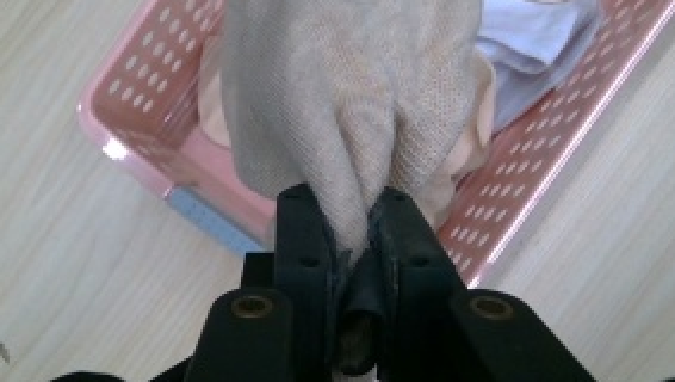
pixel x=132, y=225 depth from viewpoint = 327 millimeters.
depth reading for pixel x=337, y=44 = 99 millimeters.
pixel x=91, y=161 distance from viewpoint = 327 millimeters.
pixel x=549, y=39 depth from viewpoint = 297 millimeters.
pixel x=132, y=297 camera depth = 326 millimeters.
